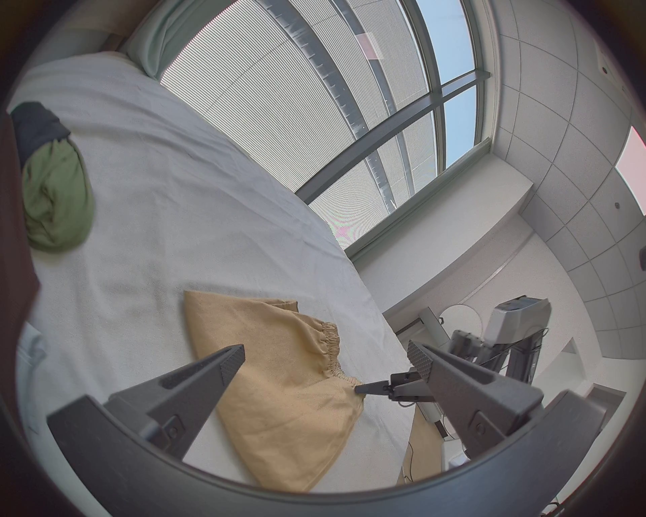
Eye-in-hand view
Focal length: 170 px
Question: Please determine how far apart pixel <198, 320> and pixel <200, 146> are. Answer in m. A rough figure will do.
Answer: Best guess: 0.55 m.

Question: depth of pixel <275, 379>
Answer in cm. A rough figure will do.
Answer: Close to 18 cm.

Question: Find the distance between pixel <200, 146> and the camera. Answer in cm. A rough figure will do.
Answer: 41 cm from the camera.

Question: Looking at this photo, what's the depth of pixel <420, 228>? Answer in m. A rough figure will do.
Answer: Roughly 1.95 m from the viewpoint.

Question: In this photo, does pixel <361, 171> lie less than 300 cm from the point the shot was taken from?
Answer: yes

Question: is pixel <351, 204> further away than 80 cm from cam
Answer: yes

